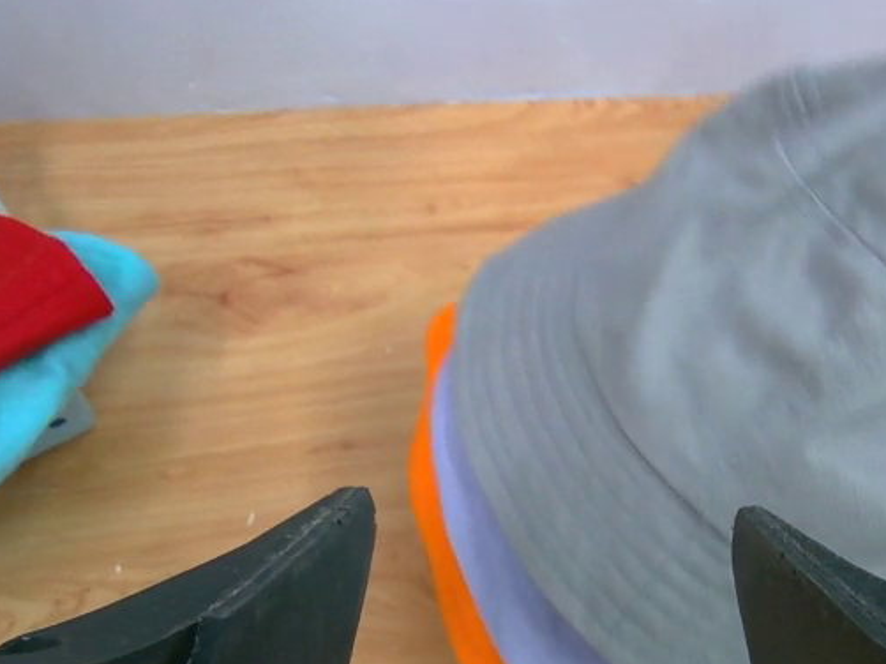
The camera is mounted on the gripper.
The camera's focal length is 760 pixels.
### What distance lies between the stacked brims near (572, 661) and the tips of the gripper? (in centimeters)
approx 10.7 cm

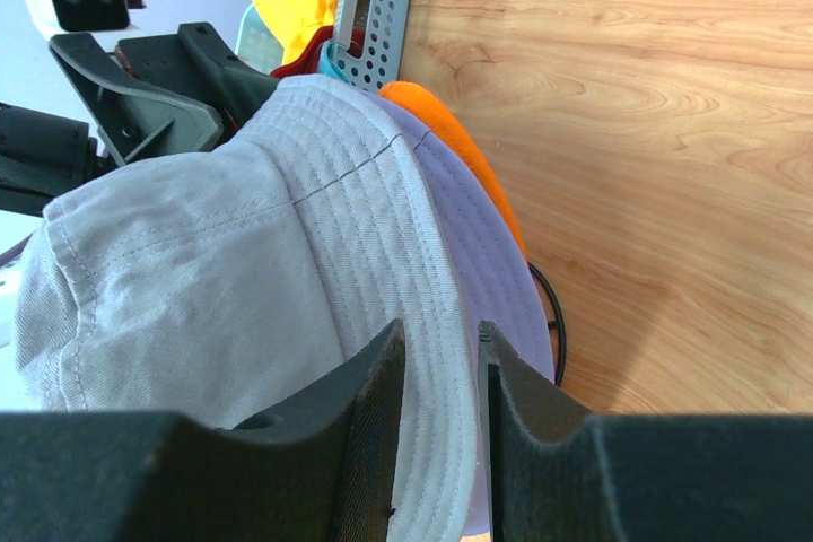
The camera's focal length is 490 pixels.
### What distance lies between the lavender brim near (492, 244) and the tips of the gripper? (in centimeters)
approx 5.5 cm

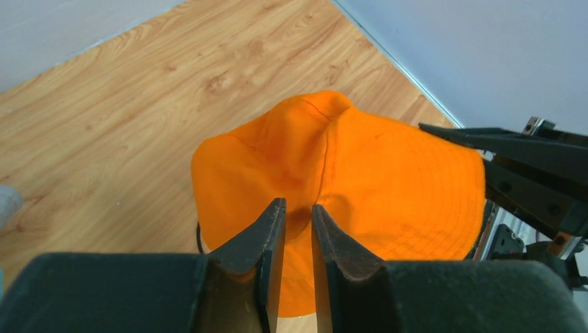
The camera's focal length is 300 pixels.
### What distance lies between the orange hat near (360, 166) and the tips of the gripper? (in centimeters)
approx 5.0 cm

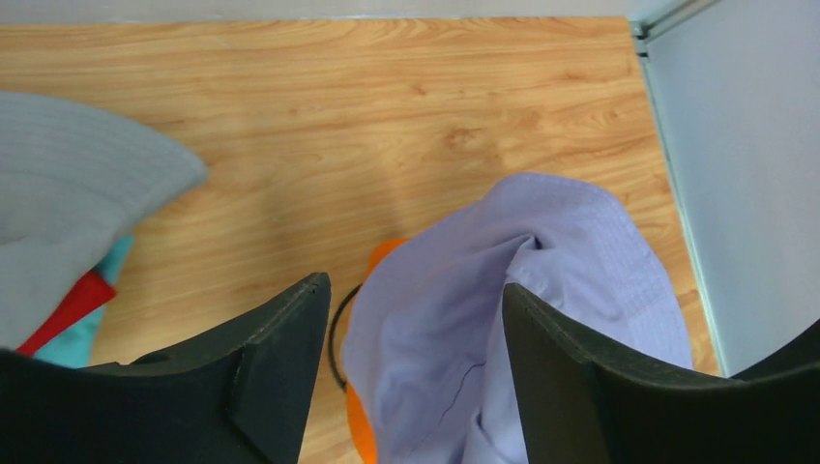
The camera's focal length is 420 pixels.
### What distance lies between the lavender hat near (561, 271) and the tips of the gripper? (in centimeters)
approx 8.5 cm

